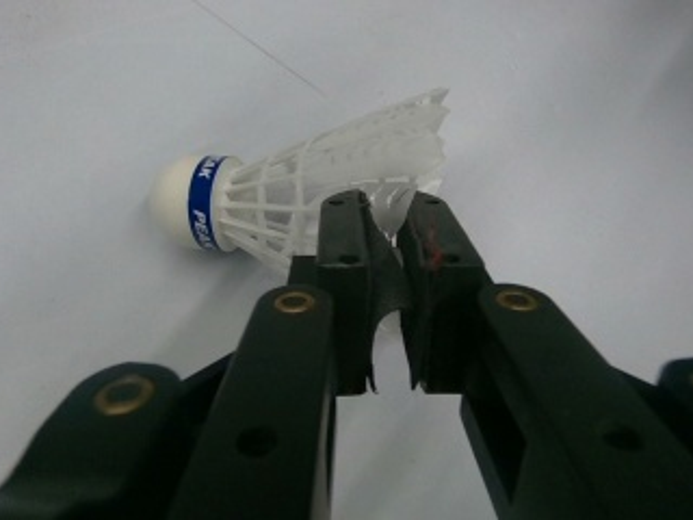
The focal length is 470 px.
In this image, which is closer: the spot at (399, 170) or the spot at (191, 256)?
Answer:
That's the spot at (399, 170).
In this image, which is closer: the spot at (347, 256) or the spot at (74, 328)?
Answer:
That's the spot at (347, 256).
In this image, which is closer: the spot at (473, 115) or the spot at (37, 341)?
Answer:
That's the spot at (37, 341).
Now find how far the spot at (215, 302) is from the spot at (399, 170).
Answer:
I'd say 0.071 m.
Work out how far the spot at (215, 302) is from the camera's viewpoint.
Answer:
I'd estimate 0.137 m.
